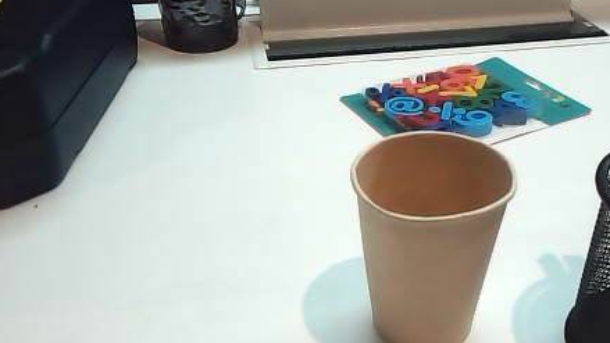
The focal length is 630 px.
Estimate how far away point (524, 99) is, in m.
0.53
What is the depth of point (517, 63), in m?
0.63
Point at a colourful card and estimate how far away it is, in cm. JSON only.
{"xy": [487, 100], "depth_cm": 52.8}
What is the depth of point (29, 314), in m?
0.33
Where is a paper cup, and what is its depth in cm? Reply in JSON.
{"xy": [434, 190], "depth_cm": 32.7}
